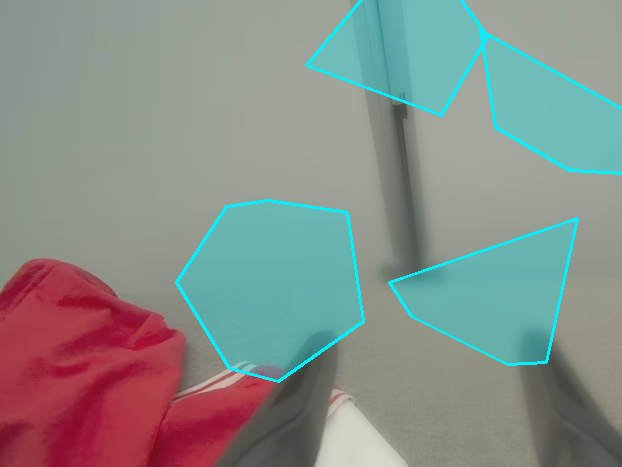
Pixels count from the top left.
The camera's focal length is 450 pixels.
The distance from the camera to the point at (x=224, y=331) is 43 centimeters.
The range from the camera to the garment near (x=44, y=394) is 29 centimeters.
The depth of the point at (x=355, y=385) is 31 centimeters.
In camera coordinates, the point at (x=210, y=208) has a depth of 89 centimeters.
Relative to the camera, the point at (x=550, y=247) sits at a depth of 68 centimeters.
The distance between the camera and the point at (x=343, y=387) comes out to 31 centimeters.
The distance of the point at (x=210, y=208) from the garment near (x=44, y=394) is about 61 centimeters.
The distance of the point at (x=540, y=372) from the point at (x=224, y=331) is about 38 centimeters.
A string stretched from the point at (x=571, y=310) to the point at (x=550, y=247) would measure 38 centimeters.
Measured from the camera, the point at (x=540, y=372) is 8 centimeters away.
